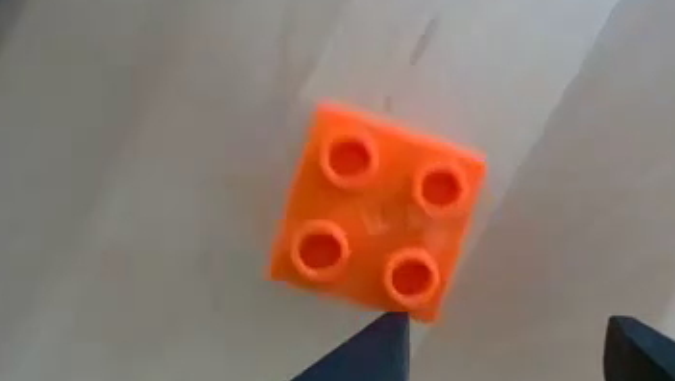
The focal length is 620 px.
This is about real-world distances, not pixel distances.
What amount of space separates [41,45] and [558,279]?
115 mm

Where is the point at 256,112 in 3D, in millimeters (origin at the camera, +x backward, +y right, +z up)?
(-132, -16, 16)

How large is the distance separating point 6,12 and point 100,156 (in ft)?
0.098

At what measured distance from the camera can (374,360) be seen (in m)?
0.083

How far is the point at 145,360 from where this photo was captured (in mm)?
132

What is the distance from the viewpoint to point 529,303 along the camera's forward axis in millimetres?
136

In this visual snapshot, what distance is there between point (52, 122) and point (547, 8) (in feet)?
0.337

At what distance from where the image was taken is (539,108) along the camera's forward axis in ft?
0.441

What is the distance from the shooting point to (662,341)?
0.084 meters

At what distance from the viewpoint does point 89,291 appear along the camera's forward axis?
13.1 cm

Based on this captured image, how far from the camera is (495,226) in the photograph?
135mm

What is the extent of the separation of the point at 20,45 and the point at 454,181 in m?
0.085

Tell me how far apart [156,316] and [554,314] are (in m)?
0.086

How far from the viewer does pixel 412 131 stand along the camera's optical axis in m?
0.133

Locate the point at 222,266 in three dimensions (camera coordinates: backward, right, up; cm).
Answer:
(-13.3, -2.3, -1.6)

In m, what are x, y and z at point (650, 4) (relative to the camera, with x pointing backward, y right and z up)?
(-0.135, 0.071, 0.043)

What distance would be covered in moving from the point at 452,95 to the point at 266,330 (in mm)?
64

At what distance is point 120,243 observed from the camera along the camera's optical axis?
13.1cm
